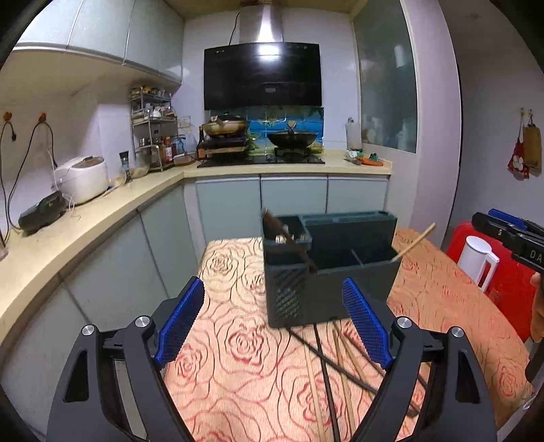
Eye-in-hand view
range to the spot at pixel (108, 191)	795 mm
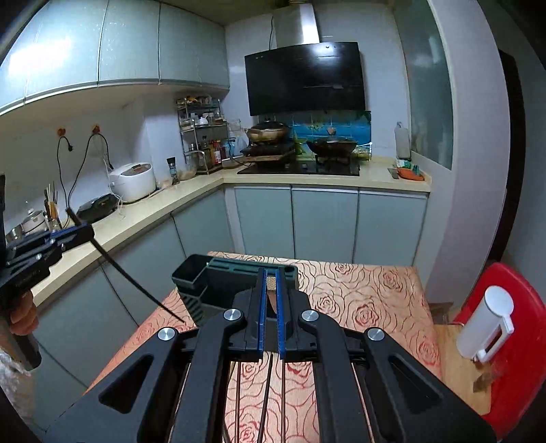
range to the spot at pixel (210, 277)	353 mm
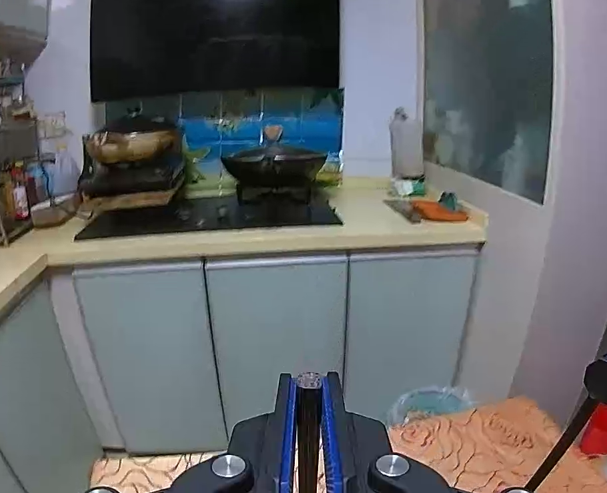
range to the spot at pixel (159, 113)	1377 mm
